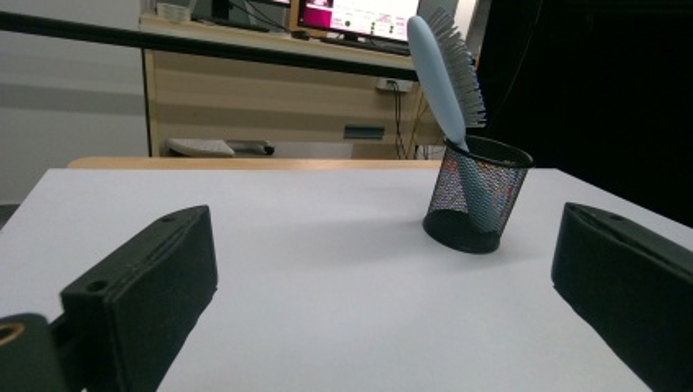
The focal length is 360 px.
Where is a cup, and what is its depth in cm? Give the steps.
Location: (482, 173)
Opposite edges: (436, 182), (512, 207)
Span in the image = sqrt((512 - 436)^2 + (207 - 182)^2) = 80 px
Actual span ≈ 7.6 cm
Depth = focal length * actual span / span in the image = 360 * 7.6 / 80 = 34.2 cm
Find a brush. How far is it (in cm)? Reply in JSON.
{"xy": [442, 54], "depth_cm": 29.1}
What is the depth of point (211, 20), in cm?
147.7
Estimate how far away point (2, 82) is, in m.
1.08
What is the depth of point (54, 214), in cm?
29.8
